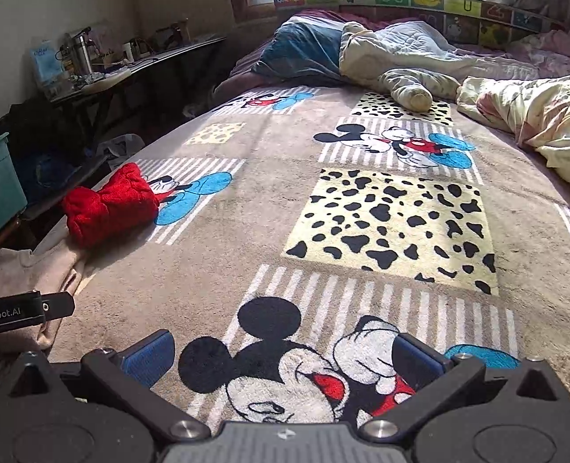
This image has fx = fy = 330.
### How far is the point at <509, 352> from me, looking through this camera?
29.6 cm.

### What is the Euclidean distance between the point at <171, 166> and the blue pillow @ <301, 53>?
80.3 cm.

### Please report the distance between the lens and the point at <171, 166>.
76.8 cm.

### If you stretched a string from the point at <559, 263> straight to the point at <320, 282>, how long would it be?
38.5 cm.

### Distance of the blue pillow @ <301, 53> from camera < 51 cm?
No.

### Which is farther away in this picture, the point at <550, 326> or the point at <559, 263>?
The point at <559, 263>.

### Kindly provide the distance between the point at <253, 262> and the point at <509, 352>.
35.9 cm.

